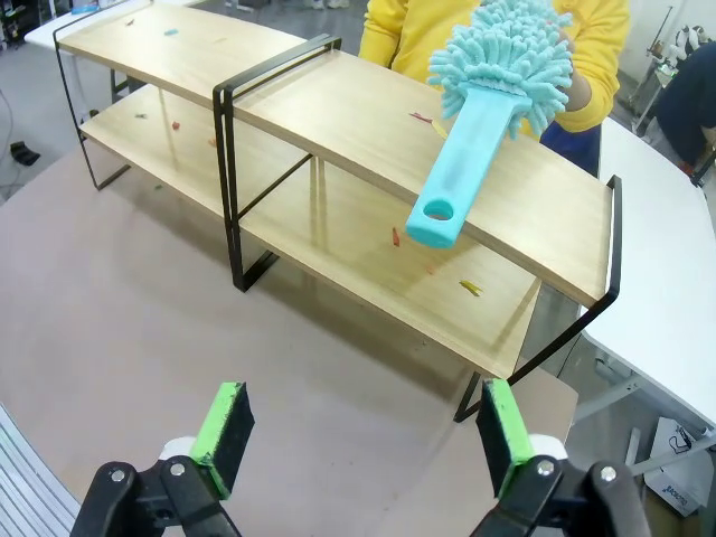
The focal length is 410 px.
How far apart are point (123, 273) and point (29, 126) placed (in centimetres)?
240.4

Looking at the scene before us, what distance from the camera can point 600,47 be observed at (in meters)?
0.525

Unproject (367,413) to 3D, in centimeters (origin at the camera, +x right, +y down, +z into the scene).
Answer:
(1.4, 19.6, 56.1)

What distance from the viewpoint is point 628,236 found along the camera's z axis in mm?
897

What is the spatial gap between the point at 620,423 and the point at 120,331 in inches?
71.14

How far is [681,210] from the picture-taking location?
1.054 metres

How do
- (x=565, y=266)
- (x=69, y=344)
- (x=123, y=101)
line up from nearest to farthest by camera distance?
(x=565, y=266) → (x=69, y=344) → (x=123, y=101)

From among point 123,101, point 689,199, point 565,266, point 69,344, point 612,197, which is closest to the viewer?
point 565,266

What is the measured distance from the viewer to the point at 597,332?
708mm

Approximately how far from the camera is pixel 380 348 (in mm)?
624

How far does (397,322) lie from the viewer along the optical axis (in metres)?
0.473

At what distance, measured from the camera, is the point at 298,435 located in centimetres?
52.8

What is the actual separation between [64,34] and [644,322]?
4.108 feet

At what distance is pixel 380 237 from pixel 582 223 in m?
0.263

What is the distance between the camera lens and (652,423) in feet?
4.657

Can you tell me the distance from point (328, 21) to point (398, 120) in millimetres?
3436

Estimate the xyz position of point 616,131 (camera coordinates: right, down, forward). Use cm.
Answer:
(99.6, -56.0, 125.9)

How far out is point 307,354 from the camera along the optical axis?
59.9cm

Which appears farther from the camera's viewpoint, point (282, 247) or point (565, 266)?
point (282, 247)

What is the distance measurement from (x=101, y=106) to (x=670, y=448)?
3500 mm

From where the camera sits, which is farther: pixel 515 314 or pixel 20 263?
pixel 20 263

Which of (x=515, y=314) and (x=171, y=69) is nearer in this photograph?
(x=171, y=69)

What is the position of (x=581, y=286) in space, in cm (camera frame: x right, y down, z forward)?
(18.9, 0.8, 30.7)
